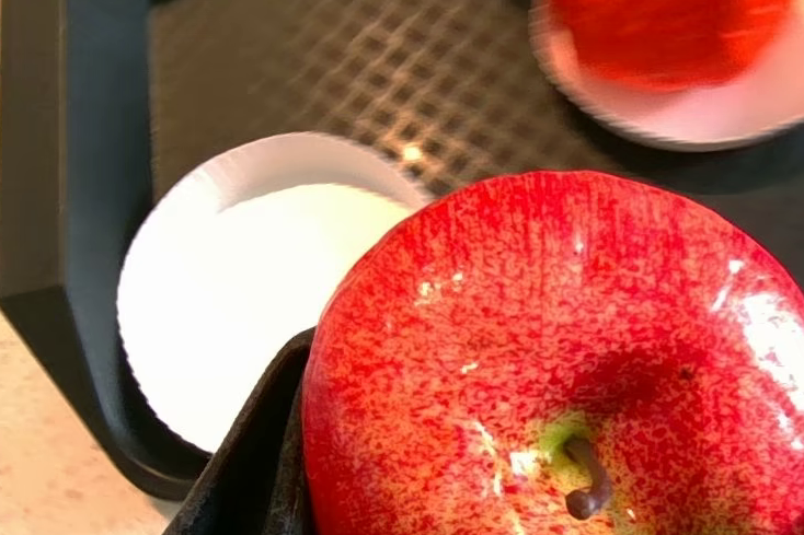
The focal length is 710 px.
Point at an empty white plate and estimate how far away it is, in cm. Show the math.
Location: (230, 278)
Opposite edges: (138, 383), (345, 141)
Apparent span = sqrt((345 - 138)^2 + (383 - 141)^2) = 318 px
Real span ≈ 10.1 cm
Distance from the camera = focal length * real span / apparent span = 710 * 10.1 / 318 = 22.6 cm
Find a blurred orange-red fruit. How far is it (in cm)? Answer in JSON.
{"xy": [668, 14], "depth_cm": 21.0}
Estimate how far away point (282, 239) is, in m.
0.231
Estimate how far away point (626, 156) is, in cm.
24.3
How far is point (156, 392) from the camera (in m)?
0.215
